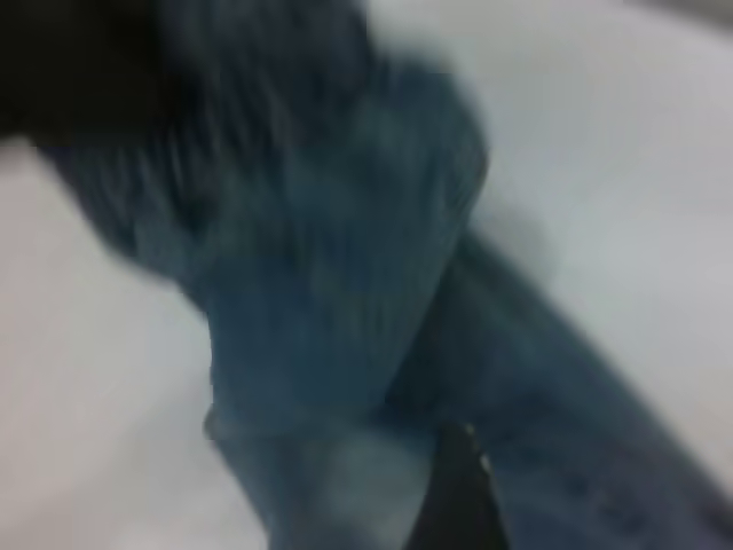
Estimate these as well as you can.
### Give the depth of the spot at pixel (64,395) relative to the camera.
I'd estimate 48.7 centimetres.

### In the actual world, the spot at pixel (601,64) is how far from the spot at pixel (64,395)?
They're about 41.1 centimetres apart.

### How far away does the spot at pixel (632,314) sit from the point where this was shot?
It's roughly 37.0 centimetres from the lens.

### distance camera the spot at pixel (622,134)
The spot at pixel (622,134) sits about 40.3 centimetres away.

